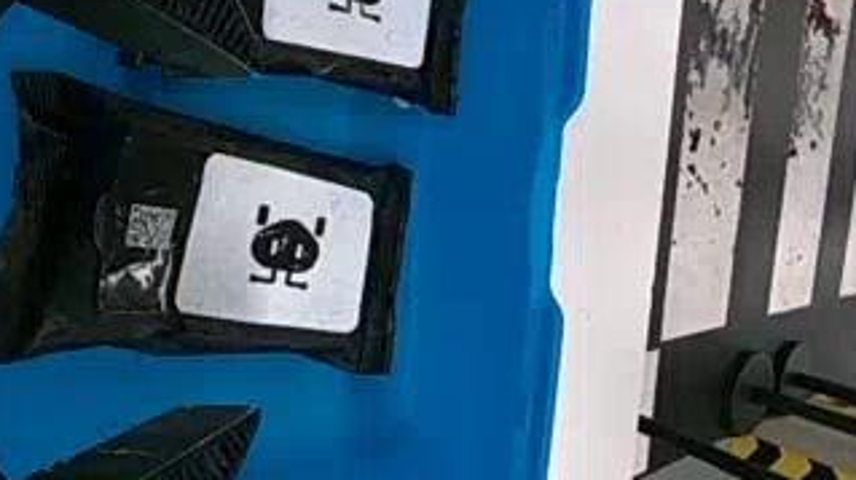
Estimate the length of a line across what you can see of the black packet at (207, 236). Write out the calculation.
Actual span ≈ 13.3 cm
Edge pixels: (12, 215), (398, 258)
Span in the image = √((398 − 12)² + (258 − 215)²) = 388 px
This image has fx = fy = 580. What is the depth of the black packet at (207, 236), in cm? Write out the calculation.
Distance = focal length × actual span / span in the image = 580 × 13.3 / 388 = 19.9 cm
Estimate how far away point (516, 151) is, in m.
0.245
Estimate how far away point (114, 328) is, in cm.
18.1
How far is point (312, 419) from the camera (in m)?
0.268
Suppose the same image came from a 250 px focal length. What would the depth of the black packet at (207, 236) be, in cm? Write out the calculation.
Distance = focal length × actual span / span in the image = 250 × 13.3 / 388 = 8.6 cm
